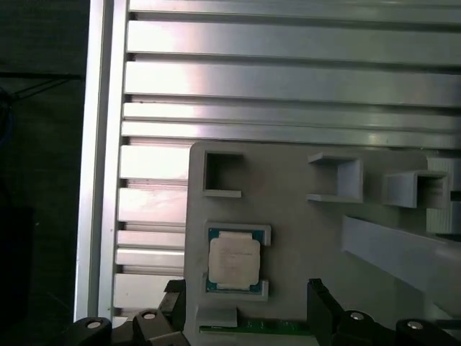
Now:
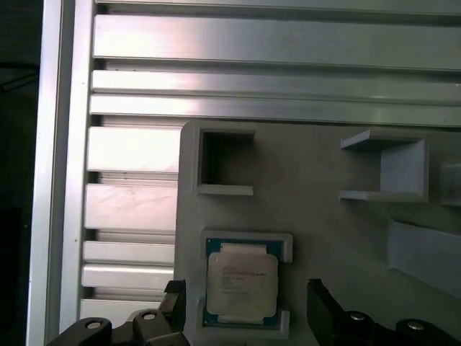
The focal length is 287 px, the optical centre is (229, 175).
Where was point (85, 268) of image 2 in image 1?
[118, 251]
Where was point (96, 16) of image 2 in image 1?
[127, 63]
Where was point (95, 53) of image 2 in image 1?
[126, 90]
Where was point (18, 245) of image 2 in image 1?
[30, 242]
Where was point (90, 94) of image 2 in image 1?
[122, 120]
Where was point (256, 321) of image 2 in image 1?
[244, 288]
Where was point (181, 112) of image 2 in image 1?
[189, 134]
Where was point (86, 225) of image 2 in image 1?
[118, 219]
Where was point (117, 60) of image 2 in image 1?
[142, 95]
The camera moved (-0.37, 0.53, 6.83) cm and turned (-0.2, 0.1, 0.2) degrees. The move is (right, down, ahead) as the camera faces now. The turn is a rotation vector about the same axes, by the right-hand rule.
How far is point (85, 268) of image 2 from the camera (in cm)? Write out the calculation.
In image 1: (118, 251)
Lens distortion: small
Corrected for the turn = (118, 251) rotated by (0.2, -0.1, -0.2) degrees = (118, 250)
Disparity in x = 118 - 85 = 33 px
Pixels from centre = 118 - 229 = -111 px
Depth = (focal length · move right - pixels from centre · move ahead) / disparity = (287 · (-0.37) - (-111) · 6.83) / 33 = (-106.19 - (-758.13)) / 33 = 651.94 / 33 = 19.8 cm
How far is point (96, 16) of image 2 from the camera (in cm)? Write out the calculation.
In image 1: (127, 63)
Lens distortion: small
Corrected for the turn = (127, 63) rotated by (0.2, -0.1, -0.2) degrees = (126, 62)
Disparity in y = 62 - 16 = 46 px
Pixels from centre = 62 - 175 = -113 px
Depth = (focal length · move down - pixels from centre · move ahead) / disparity = (287 · 0.53 - (-113) · 6.83) / 46 = (152.11 - (-771.79)) / 46 = 923.9 / 46 = 20.1 cm
